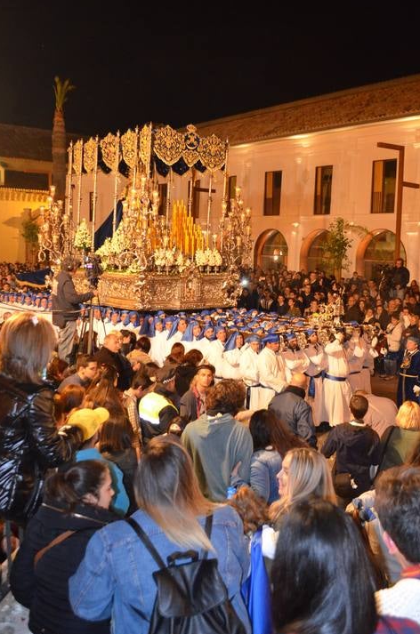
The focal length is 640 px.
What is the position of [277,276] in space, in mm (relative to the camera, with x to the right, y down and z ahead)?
(2200, -1342, 21038)

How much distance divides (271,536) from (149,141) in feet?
40.5

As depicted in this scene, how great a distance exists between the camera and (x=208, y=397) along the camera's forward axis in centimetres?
449

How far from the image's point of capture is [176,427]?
16.4 ft

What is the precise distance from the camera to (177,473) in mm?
2318

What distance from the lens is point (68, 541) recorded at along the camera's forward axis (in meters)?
2.46

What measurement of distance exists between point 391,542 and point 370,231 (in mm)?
21037

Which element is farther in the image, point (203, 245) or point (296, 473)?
point (203, 245)

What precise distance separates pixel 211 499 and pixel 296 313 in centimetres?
1138

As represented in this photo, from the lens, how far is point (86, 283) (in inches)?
609

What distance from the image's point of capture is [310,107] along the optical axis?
24.3 m

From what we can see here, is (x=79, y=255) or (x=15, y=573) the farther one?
(x=79, y=255)

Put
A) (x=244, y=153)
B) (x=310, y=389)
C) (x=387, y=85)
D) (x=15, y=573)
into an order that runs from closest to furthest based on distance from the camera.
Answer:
(x=15, y=573) < (x=310, y=389) < (x=387, y=85) < (x=244, y=153)

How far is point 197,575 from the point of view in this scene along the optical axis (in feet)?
6.91

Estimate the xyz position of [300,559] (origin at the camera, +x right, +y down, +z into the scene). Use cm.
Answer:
(25, 67, 180)

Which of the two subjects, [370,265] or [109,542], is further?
[370,265]

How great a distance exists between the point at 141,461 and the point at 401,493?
942 mm

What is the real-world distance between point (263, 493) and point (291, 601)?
2.45 meters

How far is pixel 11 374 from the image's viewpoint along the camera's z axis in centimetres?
305

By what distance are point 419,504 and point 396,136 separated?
2073 centimetres

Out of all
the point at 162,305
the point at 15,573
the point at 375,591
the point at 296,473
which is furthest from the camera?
the point at 162,305

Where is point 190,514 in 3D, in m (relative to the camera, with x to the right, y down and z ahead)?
(-0.07, 0.69, 2.27)

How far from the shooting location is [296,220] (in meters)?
25.3
